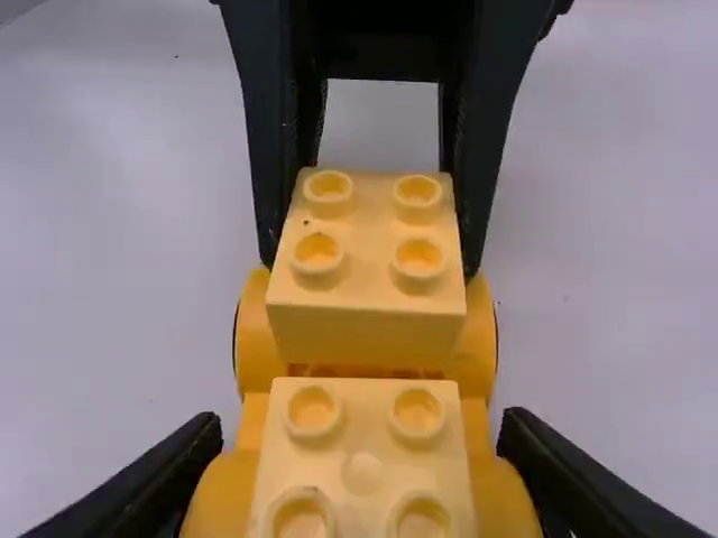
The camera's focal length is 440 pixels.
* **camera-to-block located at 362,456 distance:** 6.5 cm
